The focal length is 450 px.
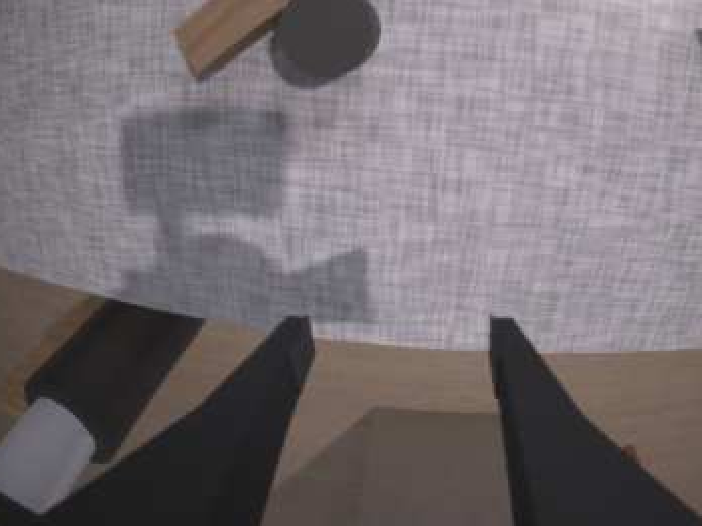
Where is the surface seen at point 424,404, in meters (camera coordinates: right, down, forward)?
(0.226, 0.466, 1.407)

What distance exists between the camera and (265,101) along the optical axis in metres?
0.169

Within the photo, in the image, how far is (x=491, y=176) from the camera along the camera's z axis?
16.7cm

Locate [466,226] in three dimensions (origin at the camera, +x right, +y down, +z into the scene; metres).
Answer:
(0.048, -0.015, 0.179)

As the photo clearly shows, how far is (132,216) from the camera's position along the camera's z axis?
0.208 metres

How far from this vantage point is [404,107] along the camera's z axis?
16.0 centimetres

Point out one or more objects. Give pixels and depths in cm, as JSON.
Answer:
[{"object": "block", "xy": [232, 19], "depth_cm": 13.6}, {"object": "cylinder", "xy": [329, 29], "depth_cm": 13.1}]

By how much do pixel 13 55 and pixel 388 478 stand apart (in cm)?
126.9

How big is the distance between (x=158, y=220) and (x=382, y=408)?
134.2 centimetres

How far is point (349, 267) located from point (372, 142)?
0.187ft

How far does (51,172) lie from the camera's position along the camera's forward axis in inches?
8.15

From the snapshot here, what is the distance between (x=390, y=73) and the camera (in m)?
0.155

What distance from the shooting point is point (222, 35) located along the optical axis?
0.457ft

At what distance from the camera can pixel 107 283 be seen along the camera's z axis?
0.765ft
